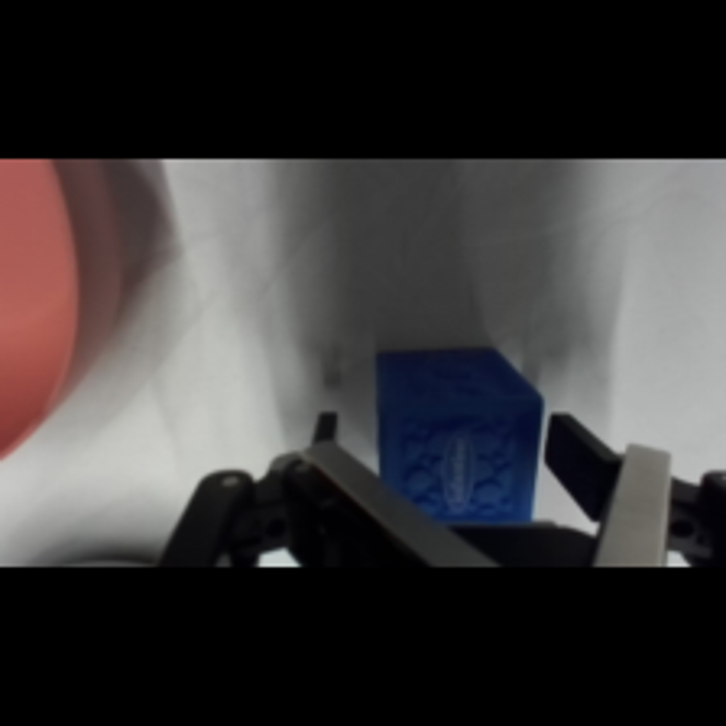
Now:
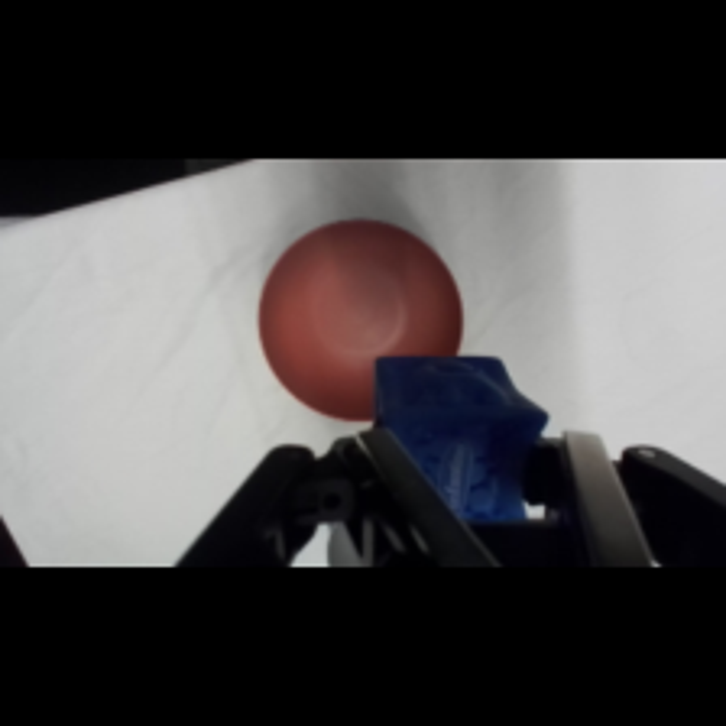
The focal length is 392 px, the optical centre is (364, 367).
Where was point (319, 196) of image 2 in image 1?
out of view
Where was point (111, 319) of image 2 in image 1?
out of view
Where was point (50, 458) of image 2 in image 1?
out of view
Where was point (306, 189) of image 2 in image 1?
out of view
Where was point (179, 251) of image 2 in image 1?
out of view
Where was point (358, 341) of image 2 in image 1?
out of view
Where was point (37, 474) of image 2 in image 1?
out of view
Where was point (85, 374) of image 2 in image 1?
out of view
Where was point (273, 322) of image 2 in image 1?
out of view
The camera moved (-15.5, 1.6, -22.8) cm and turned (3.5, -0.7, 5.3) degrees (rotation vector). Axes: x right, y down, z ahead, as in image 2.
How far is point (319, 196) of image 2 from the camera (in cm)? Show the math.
Match in image 1: out of view, so can't triangulate
Estimated depth ~ 35.6 cm
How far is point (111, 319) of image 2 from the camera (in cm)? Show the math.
Match in image 1: out of view, so can't triangulate
Estimated depth ~ 38.5 cm
